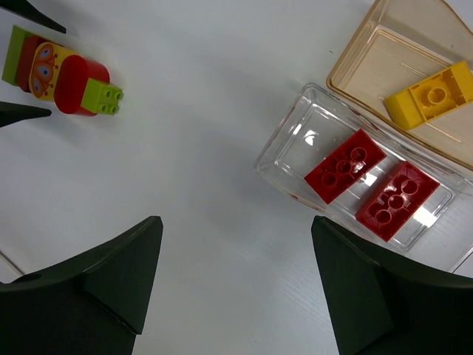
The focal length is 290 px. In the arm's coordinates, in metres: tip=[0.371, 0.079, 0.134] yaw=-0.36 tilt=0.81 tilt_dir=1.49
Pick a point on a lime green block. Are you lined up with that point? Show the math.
Lime green block: pixel (102, 96)
Where the gripper would land if lowered vertically: (278, 190)
Offset right in the image ≈ -0.181 m
Offset up in the image ≈ 0.097 m
Image right, in the arm's axes = (cos(yaw), sin(yaw)) = (cos(-0.36), sin(-0.36)) = (0.936, -0.352)
Image up, in the arm's axes = (-sin(yaw), cos(yaw)) = (0.352, 0.936)
Move = offset right × image right + offset up × image up = -0.181 × (0.936, -0.352) + 0.097 × (0.352, 0.936) = (-0.135, 0.155) m
Goal = tip + move = (0.371, 0.079) + (-0.135, 0.155) = (0.236, 0.234) m
Length of the move = √((-0.135)² + 0.155²) = 0.206 m
Lined up (within 0.02 m)? 0.206 ≥ 0.02, so no
